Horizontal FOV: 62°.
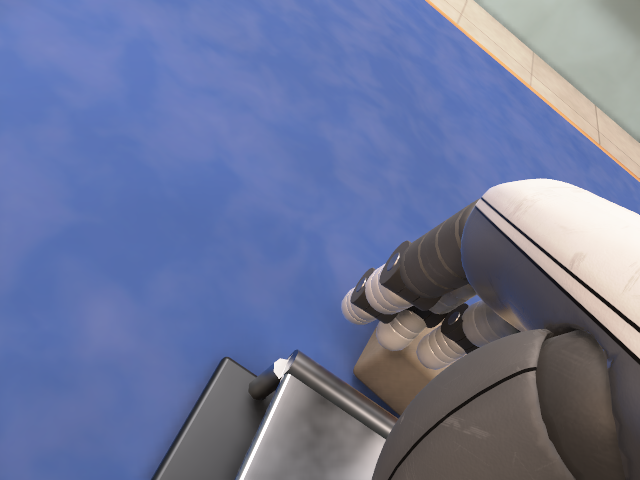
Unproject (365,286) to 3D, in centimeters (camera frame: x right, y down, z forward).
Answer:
(2.2, 2.2, 25.2)

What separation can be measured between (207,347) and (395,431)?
0.644 ft

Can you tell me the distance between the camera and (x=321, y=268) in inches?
14.70

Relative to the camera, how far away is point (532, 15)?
359.9 centimetres

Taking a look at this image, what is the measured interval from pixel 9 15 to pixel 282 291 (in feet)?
0.83

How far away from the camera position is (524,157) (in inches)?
25.85

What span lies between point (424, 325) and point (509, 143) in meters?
0.45

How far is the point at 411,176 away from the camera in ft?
1.64

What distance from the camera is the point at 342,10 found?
24.12 inches

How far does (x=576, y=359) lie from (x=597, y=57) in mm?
4181

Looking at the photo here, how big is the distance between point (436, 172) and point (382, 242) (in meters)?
0.14

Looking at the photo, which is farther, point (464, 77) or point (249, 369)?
point (464, 77)

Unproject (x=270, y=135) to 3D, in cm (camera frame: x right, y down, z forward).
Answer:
(-3.9, -8.3, 42.3)

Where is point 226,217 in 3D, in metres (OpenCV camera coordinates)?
(-0.062, -0.015, 0.353)

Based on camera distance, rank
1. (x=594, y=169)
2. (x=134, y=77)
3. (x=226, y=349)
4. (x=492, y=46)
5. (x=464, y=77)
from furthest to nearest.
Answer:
(x=492, y=46) > (x=594, y=169) > (x=464, y=77) > (x=134, y=77) > (x=226, y=349)

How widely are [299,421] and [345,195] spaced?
22.0cm

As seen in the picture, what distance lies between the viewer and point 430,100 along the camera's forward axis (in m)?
0.61

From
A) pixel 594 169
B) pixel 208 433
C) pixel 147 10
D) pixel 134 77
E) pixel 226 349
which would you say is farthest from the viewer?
pixel 594 169

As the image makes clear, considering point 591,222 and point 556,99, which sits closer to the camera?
point 591,222

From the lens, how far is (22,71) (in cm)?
33.1

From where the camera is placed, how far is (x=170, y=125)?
1.220 feet

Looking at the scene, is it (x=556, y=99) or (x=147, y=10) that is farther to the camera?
(x=556, y=99)

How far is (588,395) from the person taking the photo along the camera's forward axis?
3.53 inches
